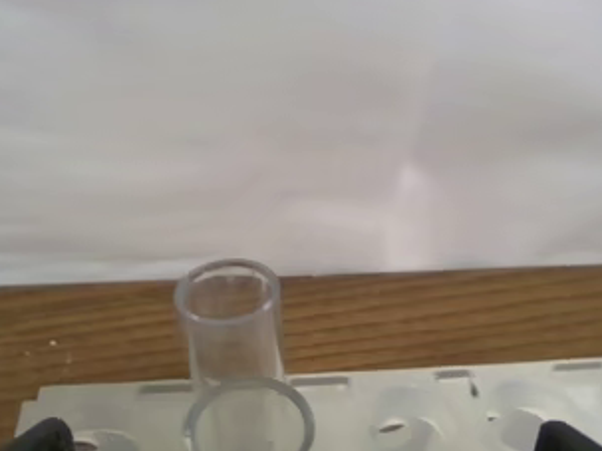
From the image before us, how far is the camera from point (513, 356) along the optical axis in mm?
286

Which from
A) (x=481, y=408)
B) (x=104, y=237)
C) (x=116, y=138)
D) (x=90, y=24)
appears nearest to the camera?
(x=481, y=408)

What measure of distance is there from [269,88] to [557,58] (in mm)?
121

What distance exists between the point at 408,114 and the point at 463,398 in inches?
6.28

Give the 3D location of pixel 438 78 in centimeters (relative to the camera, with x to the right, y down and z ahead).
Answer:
(5.7, -6.1, 26.6)

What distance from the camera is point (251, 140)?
274 millimetres

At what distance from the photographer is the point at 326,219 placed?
0.303 metres

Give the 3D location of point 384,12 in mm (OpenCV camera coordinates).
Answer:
(32, -81, 247)

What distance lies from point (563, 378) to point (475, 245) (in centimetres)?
18.5

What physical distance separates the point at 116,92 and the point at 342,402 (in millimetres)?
169

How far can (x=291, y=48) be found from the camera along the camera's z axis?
0.252 m

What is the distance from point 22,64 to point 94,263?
9.8cm

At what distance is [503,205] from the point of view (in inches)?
12.35

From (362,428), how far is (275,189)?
169 millimetres

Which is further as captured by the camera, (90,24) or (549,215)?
(549,215)

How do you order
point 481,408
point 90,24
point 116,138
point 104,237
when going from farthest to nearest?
point 104,237, point 116,138, point 90,24, point 481,408

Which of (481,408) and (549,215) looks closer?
(481,408)

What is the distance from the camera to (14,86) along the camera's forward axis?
24.8cm

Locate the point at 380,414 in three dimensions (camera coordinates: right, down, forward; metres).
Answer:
(0.017, 0.040, 0.137)

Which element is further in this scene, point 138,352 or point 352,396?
point 138,352

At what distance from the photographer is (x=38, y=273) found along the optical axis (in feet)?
0.986

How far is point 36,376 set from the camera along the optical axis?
25.8 cm

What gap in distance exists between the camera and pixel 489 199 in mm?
310
